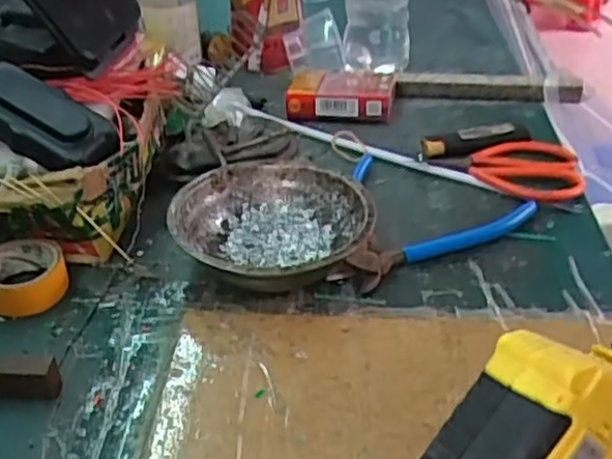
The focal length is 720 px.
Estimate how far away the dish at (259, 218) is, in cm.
46.7
